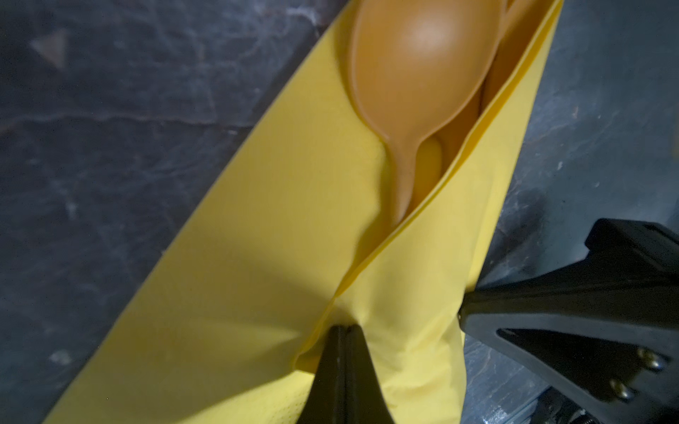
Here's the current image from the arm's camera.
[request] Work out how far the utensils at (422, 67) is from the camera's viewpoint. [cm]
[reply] Close to 6.3 centimeters.
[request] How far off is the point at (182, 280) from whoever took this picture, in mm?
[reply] The point at (182, 280) sits about 65 millimeters away.
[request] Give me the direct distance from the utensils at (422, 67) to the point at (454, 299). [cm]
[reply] They're about 9.5 centimeters apart.
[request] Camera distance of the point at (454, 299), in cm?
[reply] It's about 11.1 centimeters away.
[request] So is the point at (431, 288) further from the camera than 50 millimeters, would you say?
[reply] Yes
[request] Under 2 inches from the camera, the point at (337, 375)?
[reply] No
